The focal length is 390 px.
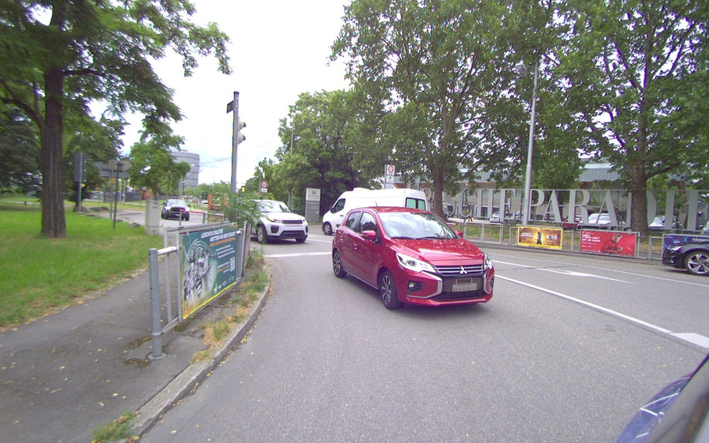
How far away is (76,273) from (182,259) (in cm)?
304

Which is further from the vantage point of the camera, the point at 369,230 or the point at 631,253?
the point at 631,253

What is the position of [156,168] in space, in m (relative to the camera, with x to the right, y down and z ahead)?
(-29.67, -7.66, 57.17)

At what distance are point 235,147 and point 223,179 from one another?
3.07 feet

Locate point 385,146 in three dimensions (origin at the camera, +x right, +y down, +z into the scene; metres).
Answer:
(2.01, -4.81, 25.76)

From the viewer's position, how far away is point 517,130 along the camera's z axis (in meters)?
26.0

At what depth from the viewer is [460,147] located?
1002 inches

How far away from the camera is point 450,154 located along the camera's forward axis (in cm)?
2586

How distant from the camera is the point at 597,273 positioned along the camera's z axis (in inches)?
367

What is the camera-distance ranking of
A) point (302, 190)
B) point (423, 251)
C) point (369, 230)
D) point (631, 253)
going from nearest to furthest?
point (423, 251)
point (369, 230)
point (631, 253)
point (302, 190)

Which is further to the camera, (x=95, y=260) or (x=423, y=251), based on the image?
(x=95, y=260)

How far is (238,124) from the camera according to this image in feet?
25.7

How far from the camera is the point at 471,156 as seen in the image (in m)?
30.0

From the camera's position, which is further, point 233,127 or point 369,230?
point 233,127

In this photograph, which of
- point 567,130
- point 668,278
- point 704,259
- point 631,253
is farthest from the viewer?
point 567,130

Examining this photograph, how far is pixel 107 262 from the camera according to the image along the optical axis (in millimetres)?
6704

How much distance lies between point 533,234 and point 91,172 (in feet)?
93.5

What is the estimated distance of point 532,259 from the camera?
39.2ft

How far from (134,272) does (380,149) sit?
20.7 m

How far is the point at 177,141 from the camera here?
57297 mm

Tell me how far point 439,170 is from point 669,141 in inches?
542

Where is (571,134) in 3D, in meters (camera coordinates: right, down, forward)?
(12.13, -4.72, 22.11)

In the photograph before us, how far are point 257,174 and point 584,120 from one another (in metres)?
36.5
